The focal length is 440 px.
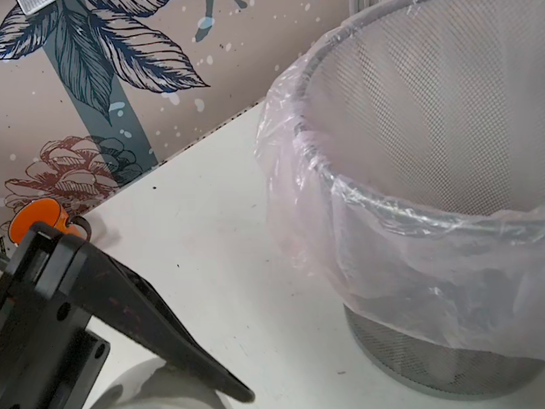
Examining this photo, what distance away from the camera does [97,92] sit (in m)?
0.688

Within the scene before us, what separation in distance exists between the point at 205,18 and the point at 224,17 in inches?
1.43

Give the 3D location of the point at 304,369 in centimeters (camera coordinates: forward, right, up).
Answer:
(50.1, 3.0, -16.7)

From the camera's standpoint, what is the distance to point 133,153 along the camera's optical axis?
78.5 centimetres

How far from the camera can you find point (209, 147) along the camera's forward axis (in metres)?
0.758

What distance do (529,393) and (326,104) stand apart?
310 mm

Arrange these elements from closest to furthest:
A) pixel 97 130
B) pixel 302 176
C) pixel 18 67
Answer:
pixel 302 176 < pixel 18 67 < pixel 97 130

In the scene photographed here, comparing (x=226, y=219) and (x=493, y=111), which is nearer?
(x=493, y=111)

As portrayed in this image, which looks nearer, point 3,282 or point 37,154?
point 3,282

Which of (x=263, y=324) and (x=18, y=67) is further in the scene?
(x=18, y=67)

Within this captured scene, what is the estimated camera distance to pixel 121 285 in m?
0.158

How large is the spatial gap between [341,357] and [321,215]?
9.82 inches

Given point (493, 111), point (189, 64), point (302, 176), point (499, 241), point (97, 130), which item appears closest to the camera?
point (499, 241)

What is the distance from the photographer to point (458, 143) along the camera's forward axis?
0.489 m

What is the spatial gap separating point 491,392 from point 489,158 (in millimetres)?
200

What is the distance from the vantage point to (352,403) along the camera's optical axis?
18.74 inches

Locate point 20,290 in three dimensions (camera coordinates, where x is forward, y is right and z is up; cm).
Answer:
(15.7, -9.9, -3.2)

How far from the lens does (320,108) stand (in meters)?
0.372

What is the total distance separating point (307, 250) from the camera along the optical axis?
0.341m

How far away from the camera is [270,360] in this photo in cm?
51.2

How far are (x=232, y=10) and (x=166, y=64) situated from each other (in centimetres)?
13.6

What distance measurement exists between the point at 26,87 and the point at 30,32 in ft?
0.252

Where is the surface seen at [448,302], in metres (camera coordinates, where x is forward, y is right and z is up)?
(0.316, 0.104, -0.058)
